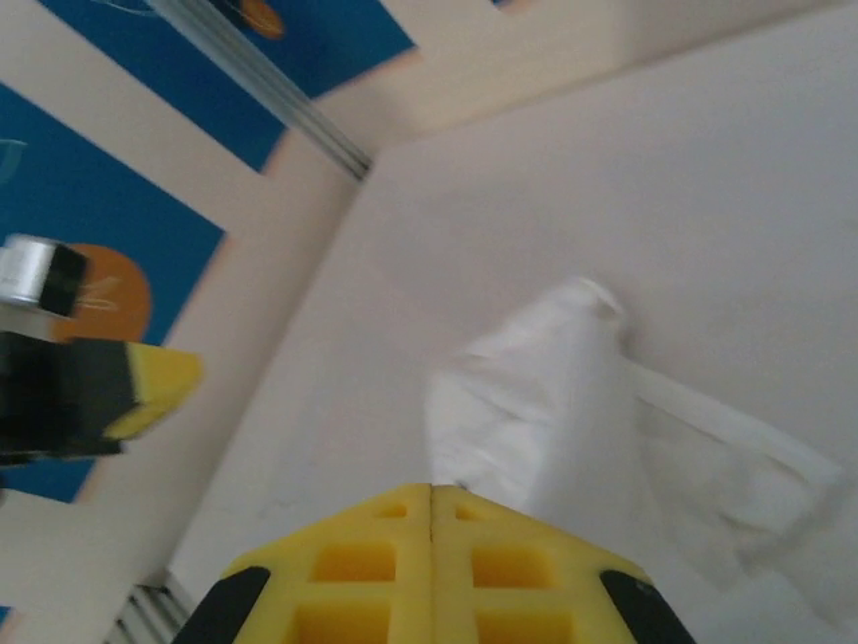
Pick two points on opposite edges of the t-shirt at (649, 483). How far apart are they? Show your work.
Real size ≈ 28.6 cm
Opposite edges: (467, 346), (755, 563)
Size in pixels = √((755 − 467)² + (563 − 346)²) = 361 px
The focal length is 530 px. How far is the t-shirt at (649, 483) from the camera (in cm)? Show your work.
Depth = focal length × real size / size in pixels = 530 × 28.6 / 361 = 42.0 cm
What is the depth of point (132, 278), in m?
0.693
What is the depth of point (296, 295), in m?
0.856
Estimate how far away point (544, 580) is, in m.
0.070
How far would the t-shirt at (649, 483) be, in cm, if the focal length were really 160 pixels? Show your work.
Depth = focal length × real size / size in pixels = 160 × 28.6 / 361 = 12.7 cm
